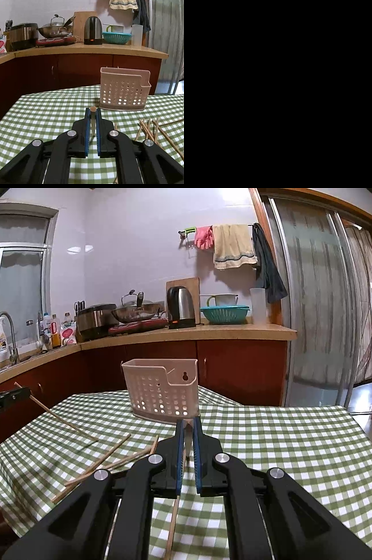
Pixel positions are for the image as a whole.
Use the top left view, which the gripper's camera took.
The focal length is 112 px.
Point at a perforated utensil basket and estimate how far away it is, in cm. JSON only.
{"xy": [125, 89], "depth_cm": 36.6}
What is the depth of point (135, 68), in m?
0.72
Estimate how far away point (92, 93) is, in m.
0.53
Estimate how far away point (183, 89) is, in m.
1.72
